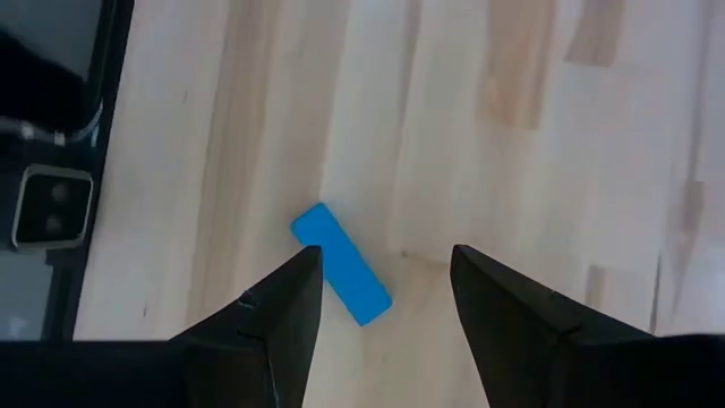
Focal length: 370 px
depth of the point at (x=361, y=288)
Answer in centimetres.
~21.8 centimetres
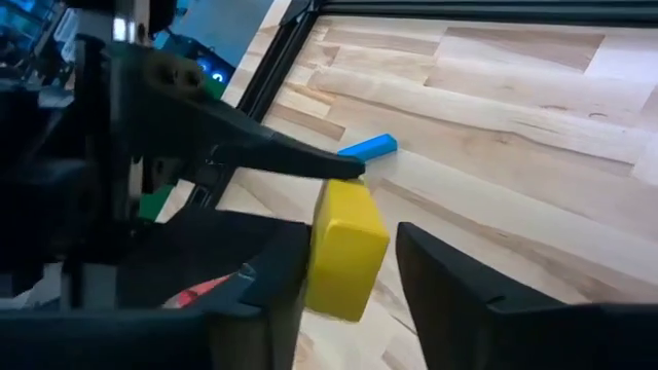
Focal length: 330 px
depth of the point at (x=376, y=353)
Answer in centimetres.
~36.1 centimetres
